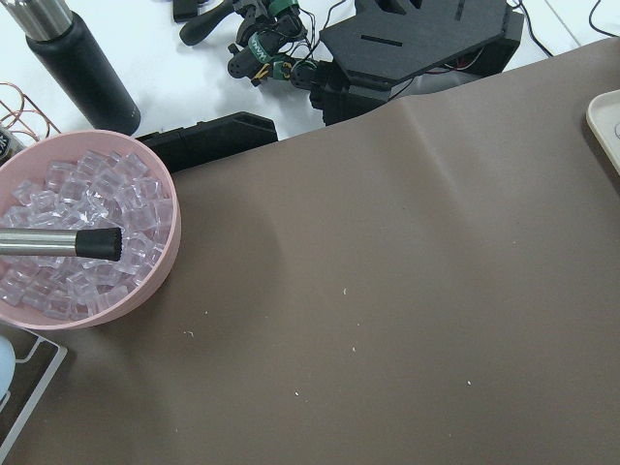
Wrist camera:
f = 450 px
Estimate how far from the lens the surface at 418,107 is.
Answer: roughly 55.8 centimeters
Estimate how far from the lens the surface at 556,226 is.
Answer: roughly 49.2 centimeters
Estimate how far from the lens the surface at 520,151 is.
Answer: roughly 53.0 centimeters
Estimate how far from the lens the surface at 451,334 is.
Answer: roughly 45.2 centimeters
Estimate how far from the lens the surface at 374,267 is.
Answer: roughly 48.2 centimeters
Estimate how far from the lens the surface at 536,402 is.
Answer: roughly 42.5 centimeters
